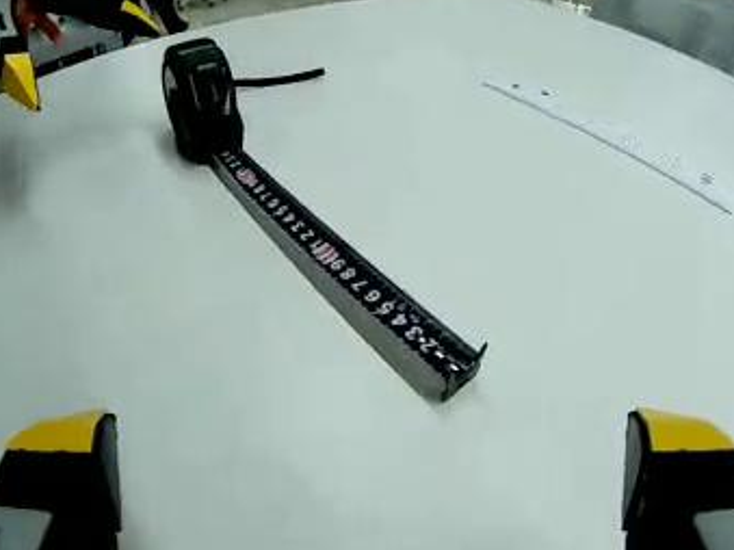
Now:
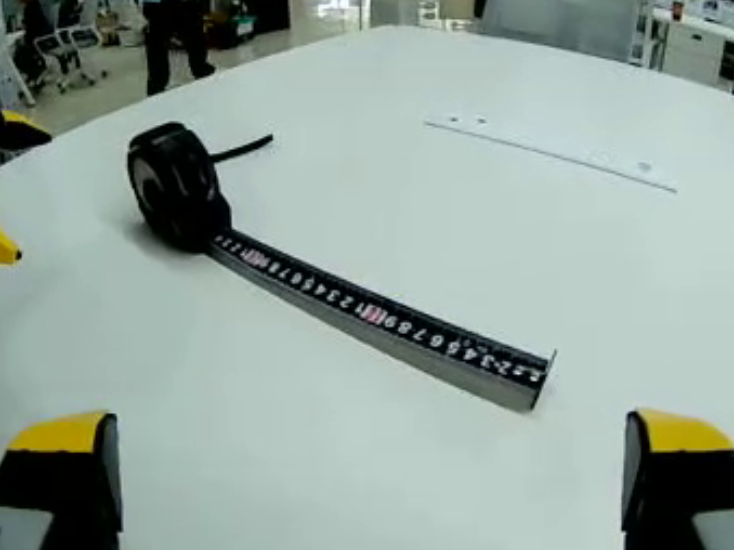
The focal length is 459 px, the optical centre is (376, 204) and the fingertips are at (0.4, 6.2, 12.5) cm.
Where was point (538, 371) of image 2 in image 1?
[462, 361]
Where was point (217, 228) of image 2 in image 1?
[226, 144]
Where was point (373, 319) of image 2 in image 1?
[322, 258]
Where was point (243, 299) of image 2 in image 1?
[223, 214]
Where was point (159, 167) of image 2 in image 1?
[179, 77]
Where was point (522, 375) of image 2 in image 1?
[442, 360]
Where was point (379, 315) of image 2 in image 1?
[330, 255]
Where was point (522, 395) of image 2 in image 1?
[435, 381]
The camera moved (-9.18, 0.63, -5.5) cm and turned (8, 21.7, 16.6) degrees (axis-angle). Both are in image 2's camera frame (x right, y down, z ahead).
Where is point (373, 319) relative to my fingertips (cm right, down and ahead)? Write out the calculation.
Same point in image 1: (322, 258)
Lens distortion: small
Without the rotation = (322, 258) rotated by (-8, -21.7, -16.6) degrees = (157, 378)
Parallax in x = 157 − 373 = -216 px
Pixels from centre = 157 − 376 = -219 px
Depth = (focal length × move right − pixels from centre × move ahead) ÷ parallax = (459 × (-9.18) − (-219) × (-5.5)) ÷ (-216) = (-4213.62 − 1204.5) ÷ (-216) = -5418.12 ÷ (-216) = 25.1 cm
Right of the camera = (x − centre x) × depth ÷ focal length = (373 − 376) × 25.1 ÷ 459 = -0.2 cm
Down from the camera = (y − centre y) × depth ÷ focal length = (319 − 204) × 25.1 ÷ 459 = 6.3 cm
From the fingertips = (right, down, depth) − fingertips = (-0.2, 6.3, 25.1) − (0.4, 6.2, 12.5) = (-0.6, 0.1, 12.6) cm
Is that point where the fingertips would close? no
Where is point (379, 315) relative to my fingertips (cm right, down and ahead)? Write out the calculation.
Same point in image 1: (330, 255)
Lens distortion: small
Without the rotation = (330, 255) rotated by (-8, -21.7, -16.6) degrees = (166, 371)
Parallax in x = 166 − 379 = -213 px
Pixels from centre = 166 − 376 = -210 px
Depth = (focal length × move right − pixels from centre × move ahead) ÷ parallax = (459 × (-9.18) − (-210) × (-5.5)) ÷ (-213) = (-4213.62 − 1155) ÷ (-213) = -5368.62 ÷ (-213) = 25.2 cm
Right of the camera = (x − centre x) × depth ÷ focal length = (379 − 376) × 25.2 ÷ 459 = 0.2 cm
Down from the camera = (y − centre y) × depth ÷ focal length = (315 − 204) × 25.2 ÷ 459 = 6.1 cm
From the fingertips = (right, down, depth) − fingertips = (0.2, 6.1, 25.2) − (0.4, 6.2, 12.5) = (-0.2, -0.1, 12.7) cm
Is that point where the fingertips would close? no
